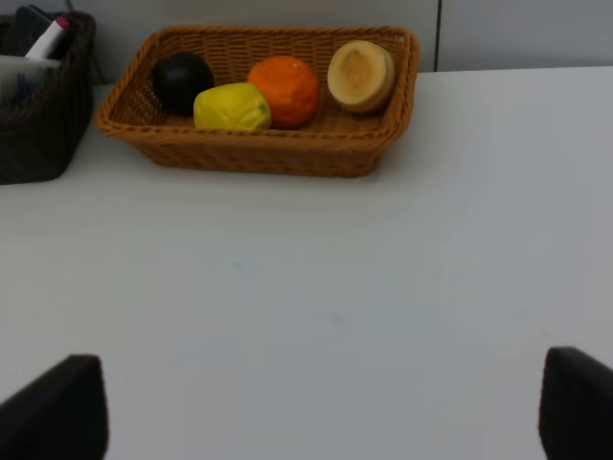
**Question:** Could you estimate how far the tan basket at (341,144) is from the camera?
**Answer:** 0.496 meters

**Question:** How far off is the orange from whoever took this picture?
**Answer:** 0.566 meters

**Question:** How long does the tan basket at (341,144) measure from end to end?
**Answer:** 0.298 meters

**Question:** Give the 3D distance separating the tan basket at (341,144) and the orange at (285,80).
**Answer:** 0.113 meters

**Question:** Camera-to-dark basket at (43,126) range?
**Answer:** 0.552 meters

